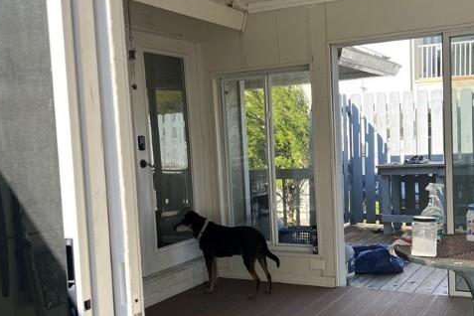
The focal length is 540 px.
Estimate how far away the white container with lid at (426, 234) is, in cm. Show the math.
Edges: (425, 216), (424, 258)
Real size ≈ 20.4 cm
Size in pixels = √((425 - 424)² + (258 - 216)²) = 42 px
Distance = focal length × real size / size in pixels = 540 × 20.4 / 42 = 262.3 cm
